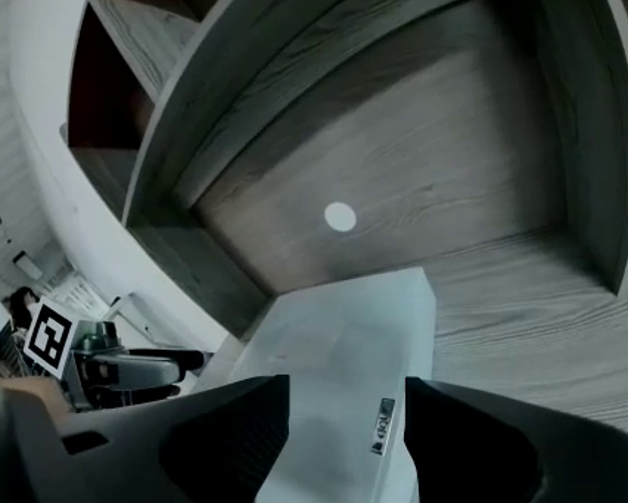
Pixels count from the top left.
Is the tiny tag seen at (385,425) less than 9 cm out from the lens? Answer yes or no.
no
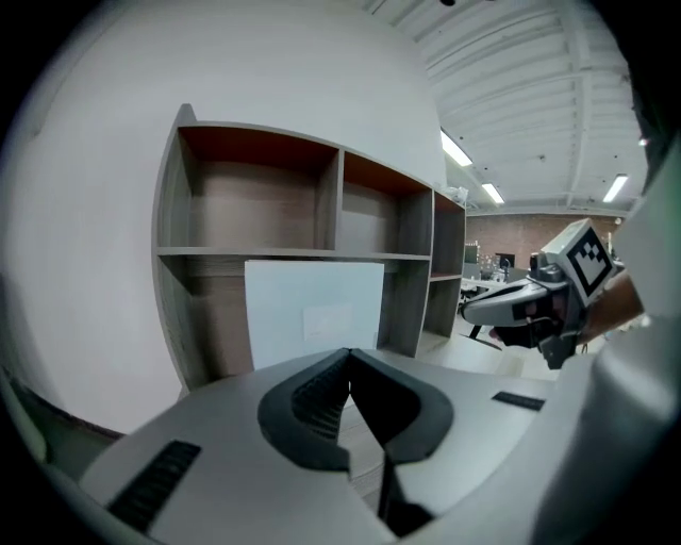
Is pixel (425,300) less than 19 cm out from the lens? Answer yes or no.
no
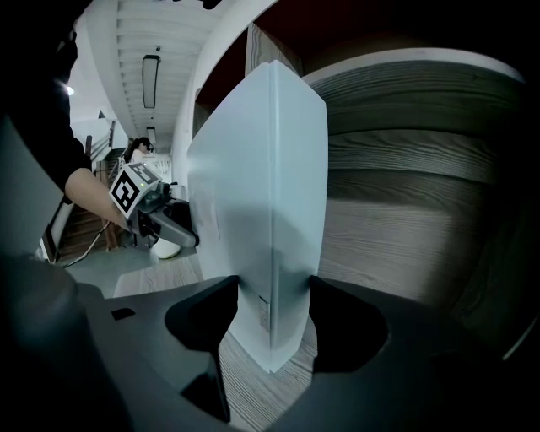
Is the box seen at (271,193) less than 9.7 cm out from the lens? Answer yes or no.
yes
